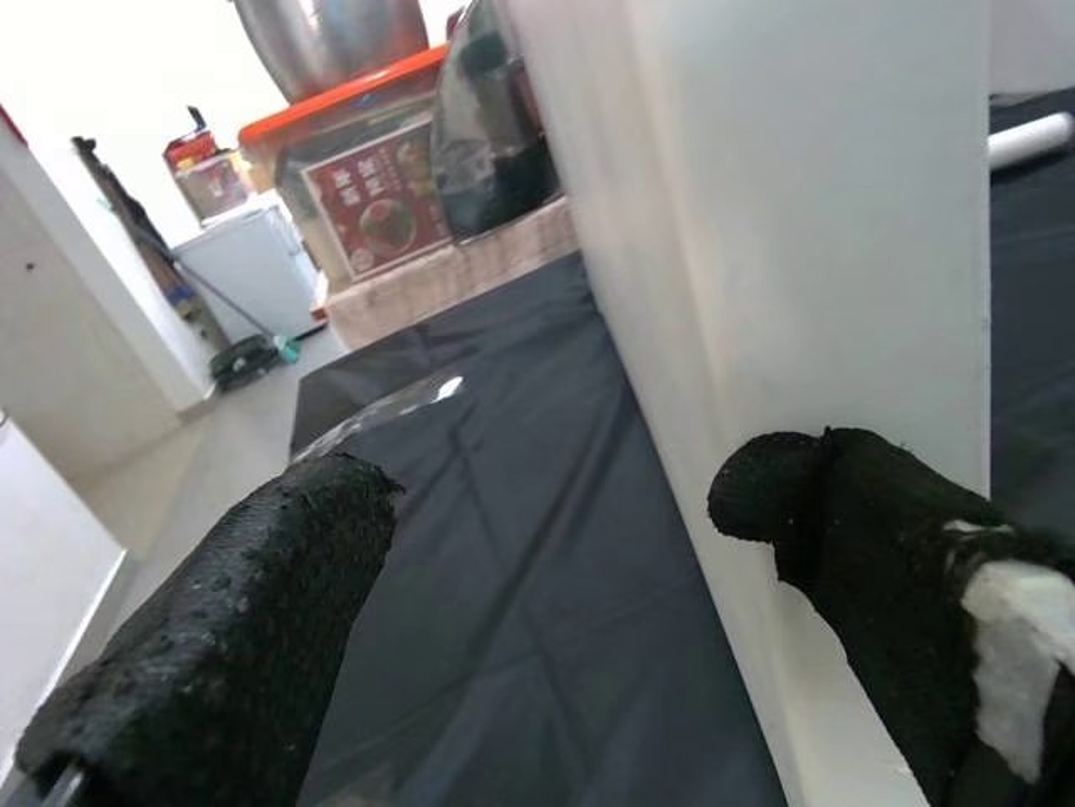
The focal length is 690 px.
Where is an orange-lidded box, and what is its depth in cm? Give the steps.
Location: (361, 177)
Opposite edges: (339, 87), (408, 260)
Span in pixels = sqrt((408 - 339)**2 + (260 - 87)**2) = 186 px
Physical span ~ 26.4 cm
Depth = focal length * physical span / span in pixels = 690 * 26.4 / 186 = 97.9 cm
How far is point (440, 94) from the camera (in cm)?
100.9
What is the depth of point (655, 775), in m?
0.23
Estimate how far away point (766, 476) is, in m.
0.09
